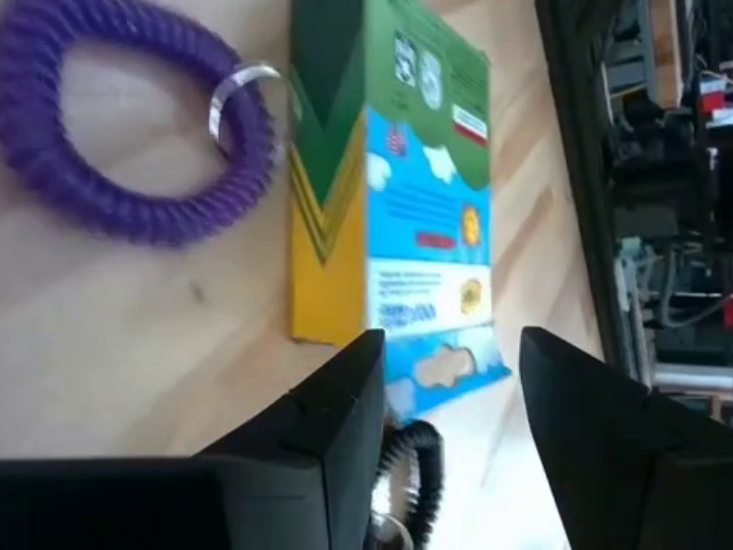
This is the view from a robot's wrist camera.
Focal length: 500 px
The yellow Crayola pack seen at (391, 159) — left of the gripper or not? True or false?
true
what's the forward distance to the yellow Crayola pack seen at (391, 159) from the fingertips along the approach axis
approximately 0.035 meters
